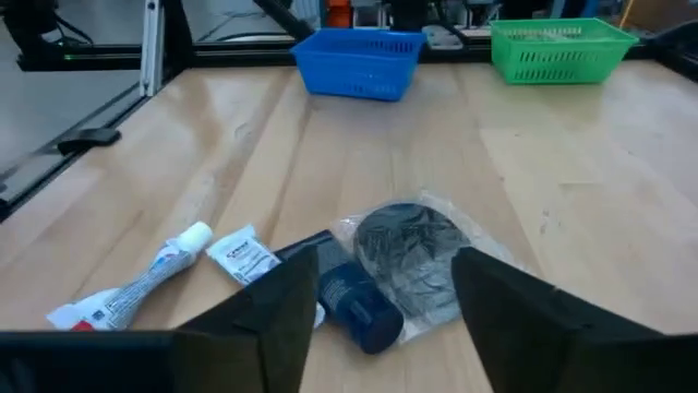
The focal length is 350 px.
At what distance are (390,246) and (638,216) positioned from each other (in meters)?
0.192

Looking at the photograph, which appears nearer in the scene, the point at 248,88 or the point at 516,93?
the point at 516,93

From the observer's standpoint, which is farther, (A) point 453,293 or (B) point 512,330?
(A) point 453,293

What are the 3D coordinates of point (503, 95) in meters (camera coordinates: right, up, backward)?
(0.187, 0.130, -0.444)

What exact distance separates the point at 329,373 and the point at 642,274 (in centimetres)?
20.5

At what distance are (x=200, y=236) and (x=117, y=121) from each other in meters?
0.276

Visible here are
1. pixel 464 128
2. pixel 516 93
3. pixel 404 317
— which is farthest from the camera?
pixel 516 93

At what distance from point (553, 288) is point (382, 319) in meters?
0.117

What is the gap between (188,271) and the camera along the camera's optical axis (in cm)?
24.1

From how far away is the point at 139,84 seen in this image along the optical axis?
51.0cm

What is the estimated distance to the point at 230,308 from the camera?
67 millimetres

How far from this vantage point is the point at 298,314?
0.082 m

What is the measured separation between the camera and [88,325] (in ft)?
0.640

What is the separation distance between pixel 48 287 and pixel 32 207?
0.109 meters

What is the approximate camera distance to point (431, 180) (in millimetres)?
312

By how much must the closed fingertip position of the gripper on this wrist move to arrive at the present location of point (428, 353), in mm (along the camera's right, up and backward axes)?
(30, -64, -83)

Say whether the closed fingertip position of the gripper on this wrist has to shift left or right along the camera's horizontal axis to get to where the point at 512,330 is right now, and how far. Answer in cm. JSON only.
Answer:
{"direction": "right", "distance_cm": 2.3}

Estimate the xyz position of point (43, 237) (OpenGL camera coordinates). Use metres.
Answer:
(-0.237, -0.029, -0.272)

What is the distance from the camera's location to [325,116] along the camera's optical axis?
0.414 metres

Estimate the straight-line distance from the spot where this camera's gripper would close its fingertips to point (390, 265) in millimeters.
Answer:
126

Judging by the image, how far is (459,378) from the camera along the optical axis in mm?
181

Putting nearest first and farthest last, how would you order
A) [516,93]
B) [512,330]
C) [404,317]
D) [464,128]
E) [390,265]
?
[512,330] < [404,317] < [390,265] < [464,128] < [516,93]

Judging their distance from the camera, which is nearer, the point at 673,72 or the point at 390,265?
the point at 390,265

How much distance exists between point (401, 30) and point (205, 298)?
0.460 metres

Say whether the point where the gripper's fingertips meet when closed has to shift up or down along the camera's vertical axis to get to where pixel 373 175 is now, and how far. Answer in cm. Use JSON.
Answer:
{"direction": "up", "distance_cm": 4.0}

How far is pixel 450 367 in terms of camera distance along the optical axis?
0.609 ft

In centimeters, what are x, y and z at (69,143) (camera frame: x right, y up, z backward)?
(-30.0, 6.0, -37.6)
